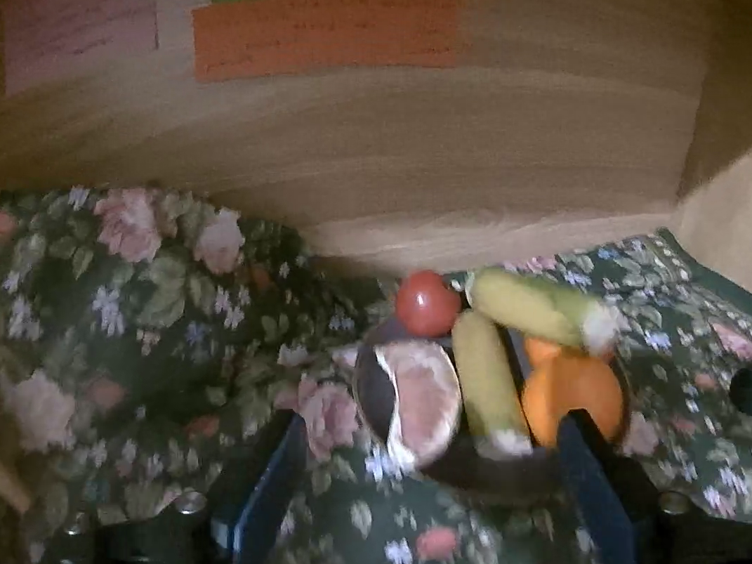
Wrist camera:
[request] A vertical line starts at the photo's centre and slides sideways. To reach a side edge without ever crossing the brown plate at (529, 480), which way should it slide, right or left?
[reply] left
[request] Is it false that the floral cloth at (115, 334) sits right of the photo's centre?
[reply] yes
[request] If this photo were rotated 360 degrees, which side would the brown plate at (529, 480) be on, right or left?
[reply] right
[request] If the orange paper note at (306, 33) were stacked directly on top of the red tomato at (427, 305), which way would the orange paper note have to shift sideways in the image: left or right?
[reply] right
